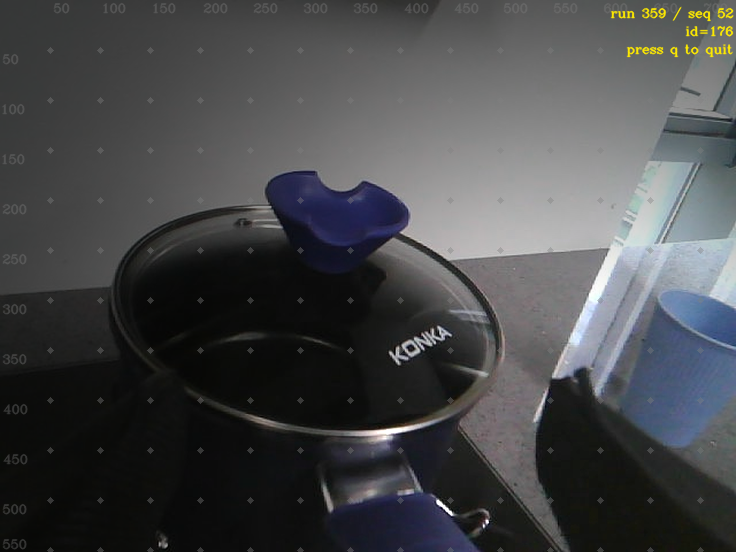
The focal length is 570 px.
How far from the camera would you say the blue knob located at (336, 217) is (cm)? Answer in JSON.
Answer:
{"value_cm": 23.9}
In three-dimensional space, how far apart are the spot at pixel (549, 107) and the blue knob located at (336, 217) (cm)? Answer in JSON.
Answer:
{"value_cm": 46.4}
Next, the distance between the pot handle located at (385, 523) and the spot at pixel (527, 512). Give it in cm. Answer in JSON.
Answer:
{"value_cm": 23.3}
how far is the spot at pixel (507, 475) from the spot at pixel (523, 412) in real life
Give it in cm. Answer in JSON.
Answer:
{"value_cm": 7.3}
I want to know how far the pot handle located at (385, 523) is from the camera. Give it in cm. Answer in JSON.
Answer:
{"value_cm": 17.1}
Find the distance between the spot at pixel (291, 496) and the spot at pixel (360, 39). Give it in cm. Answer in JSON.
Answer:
{"value_cm": 38.8}
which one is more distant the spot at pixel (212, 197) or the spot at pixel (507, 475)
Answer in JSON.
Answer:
{"value": "spot at pixel (212, 197)"}
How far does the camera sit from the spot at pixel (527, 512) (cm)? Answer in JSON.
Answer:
{"value_cm": 36.6}
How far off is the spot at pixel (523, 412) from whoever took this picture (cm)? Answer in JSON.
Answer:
{"value_cm": 45.5}
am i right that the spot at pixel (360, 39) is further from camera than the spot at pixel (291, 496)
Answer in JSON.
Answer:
{"value": true}
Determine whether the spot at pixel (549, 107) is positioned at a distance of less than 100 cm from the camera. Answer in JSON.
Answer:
{"value": true}
